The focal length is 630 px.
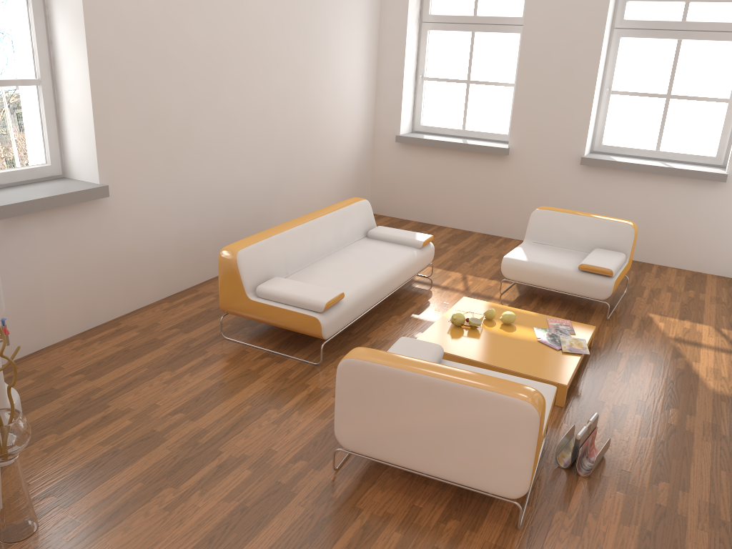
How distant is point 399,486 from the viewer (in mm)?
3006

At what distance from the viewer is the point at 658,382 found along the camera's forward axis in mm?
4113

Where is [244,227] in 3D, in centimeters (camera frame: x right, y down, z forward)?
(-111, -43, 576)

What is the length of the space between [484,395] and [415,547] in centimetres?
70

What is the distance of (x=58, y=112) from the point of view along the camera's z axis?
426 cm

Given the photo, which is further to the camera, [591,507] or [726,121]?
[726,121]

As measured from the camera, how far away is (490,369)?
391 cm

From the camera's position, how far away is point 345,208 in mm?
5433

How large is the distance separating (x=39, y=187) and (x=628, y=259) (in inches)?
178

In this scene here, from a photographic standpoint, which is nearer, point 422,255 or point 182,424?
point 182,424

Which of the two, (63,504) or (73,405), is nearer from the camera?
(63,504)

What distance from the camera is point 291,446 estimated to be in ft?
10.7

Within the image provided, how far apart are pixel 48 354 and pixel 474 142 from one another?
489cm

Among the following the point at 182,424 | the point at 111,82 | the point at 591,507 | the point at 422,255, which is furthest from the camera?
the point at 422,255

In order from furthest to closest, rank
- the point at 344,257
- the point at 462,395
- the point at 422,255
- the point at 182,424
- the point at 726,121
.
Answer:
the point at 726,121, the point at 422,255, the point at 344,257, the point at 182,424, the point at 462,395

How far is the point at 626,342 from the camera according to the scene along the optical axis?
184 inches

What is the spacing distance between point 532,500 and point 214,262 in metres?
3.48

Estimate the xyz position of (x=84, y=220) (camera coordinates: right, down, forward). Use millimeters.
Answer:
(-1873, -359, 4222)

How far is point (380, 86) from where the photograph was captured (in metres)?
7.41

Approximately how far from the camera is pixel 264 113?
5679 millimetres

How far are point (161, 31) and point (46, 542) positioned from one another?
3.39m

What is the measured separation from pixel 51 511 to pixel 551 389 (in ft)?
7.87

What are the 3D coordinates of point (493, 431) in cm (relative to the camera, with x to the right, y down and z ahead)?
(53, 65, 263)
